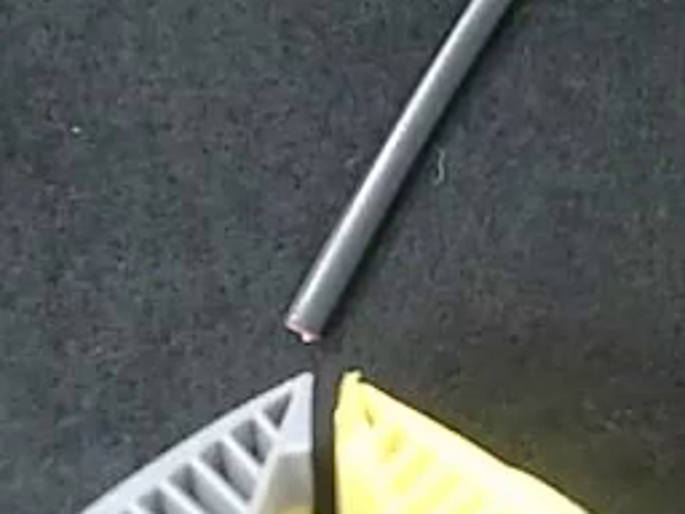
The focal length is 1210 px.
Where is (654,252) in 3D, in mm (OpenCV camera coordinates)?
(37, 0, 143)

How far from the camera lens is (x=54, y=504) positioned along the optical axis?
0.476 feet

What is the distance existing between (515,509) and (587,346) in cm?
4.0

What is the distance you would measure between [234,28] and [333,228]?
0.029 m

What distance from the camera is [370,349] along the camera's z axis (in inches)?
5.68

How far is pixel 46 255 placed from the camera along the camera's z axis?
0.492 feet

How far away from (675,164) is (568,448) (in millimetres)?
36

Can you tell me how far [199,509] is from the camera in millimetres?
107

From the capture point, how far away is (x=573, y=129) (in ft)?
0.479

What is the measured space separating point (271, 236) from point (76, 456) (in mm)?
35

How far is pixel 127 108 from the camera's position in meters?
0.152

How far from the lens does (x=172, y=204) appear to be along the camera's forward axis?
0.490ft

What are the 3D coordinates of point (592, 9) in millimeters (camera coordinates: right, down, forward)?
(31, -30, 148)

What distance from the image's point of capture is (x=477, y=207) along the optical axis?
0.146 m

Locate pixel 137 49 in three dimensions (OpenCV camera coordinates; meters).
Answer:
(-0.026, -0.026, 0.153)

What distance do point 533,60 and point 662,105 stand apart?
16 millimetres

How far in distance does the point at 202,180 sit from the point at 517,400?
4.6cm

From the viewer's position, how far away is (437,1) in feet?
0.492
